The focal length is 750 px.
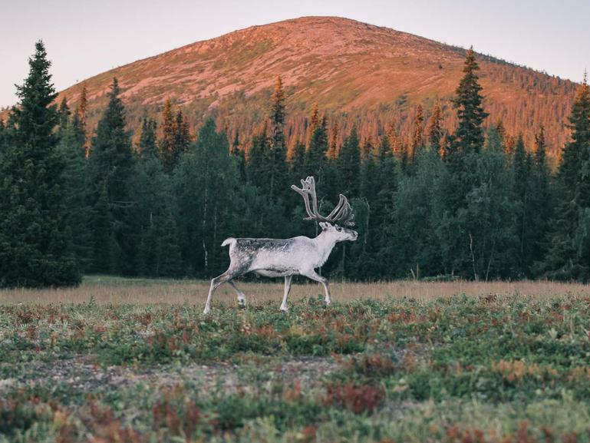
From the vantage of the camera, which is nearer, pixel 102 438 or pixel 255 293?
pixel 102 438

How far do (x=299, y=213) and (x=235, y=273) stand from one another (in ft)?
197

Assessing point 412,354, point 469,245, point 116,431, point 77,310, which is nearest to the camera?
point 116,431

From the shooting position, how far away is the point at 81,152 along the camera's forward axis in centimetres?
7570

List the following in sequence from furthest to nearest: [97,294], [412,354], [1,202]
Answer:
1. [1,202]
2. [97,294]
3. [412,354]

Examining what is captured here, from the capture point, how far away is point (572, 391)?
7.65 m

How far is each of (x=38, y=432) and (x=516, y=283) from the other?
2294 centimetres

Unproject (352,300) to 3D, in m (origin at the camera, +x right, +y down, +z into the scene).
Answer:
(1.33, 1.82, 17.40)

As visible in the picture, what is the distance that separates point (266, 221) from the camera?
7655cm

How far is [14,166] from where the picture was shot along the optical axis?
1591 inches

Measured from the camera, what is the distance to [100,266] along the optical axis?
6958 cm

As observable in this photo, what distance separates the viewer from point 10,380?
29.0 ft

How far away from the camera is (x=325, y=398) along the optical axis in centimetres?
758

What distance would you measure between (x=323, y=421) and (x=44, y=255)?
1397 inches

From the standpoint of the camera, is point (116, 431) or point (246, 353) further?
point (246, 353)

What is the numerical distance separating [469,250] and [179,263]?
26.2m

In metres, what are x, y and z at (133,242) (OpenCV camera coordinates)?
(-15.51, 2.00, 72.92)

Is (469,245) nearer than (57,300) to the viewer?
No

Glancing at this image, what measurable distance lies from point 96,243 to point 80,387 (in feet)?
204

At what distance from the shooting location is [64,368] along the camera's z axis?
9936 mm

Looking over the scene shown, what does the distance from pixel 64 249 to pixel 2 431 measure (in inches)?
1398

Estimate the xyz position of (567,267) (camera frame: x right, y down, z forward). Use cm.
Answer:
(2032, 344, 5602)

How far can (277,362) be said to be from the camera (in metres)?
9.81
